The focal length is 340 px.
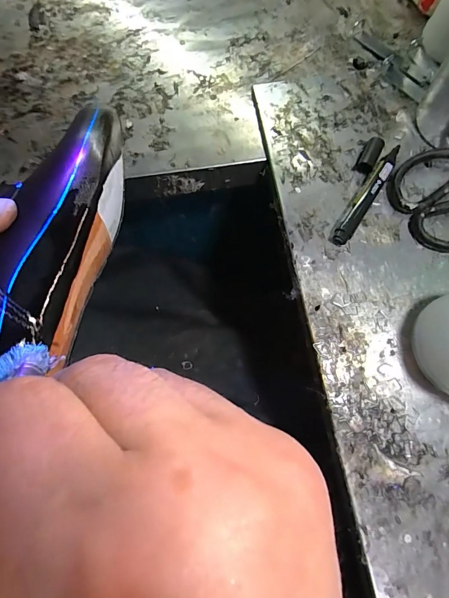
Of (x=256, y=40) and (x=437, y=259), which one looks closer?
(x=437, y=259)

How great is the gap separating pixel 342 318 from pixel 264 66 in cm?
31.4

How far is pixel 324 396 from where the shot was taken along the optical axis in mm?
297

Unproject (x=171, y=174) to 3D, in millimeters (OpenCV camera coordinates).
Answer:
(-57, -133, 366)

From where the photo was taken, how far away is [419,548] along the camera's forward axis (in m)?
0.263

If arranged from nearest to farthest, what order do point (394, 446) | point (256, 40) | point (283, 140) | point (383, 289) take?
point (394, 446) < point (383, 289) < point (283, 140) < point (256, 40)

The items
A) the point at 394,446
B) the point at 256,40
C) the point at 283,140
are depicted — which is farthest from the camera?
the point at 256,40

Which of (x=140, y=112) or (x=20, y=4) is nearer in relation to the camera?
(x=140, y=112)

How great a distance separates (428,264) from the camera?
1.073ft

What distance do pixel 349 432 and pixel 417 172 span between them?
0.269m

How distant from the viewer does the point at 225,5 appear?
1.433ft

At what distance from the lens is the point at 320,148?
0.364 meters

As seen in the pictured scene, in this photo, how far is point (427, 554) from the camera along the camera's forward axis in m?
0.262

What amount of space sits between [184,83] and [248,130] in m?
0.097

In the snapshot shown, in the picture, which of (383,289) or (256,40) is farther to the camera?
(256,40)

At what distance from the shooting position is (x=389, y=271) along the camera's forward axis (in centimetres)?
32.6

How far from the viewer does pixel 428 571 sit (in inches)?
10.22

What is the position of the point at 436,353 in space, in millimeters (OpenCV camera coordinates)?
(170, 44, 277)

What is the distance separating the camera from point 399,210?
344 millimetres

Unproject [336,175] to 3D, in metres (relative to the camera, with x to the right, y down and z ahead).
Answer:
(0.115, -0.127, 0.355)

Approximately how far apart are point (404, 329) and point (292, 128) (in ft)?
0.779

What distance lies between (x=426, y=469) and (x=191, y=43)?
1.679ft

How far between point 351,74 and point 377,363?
326 millimetres
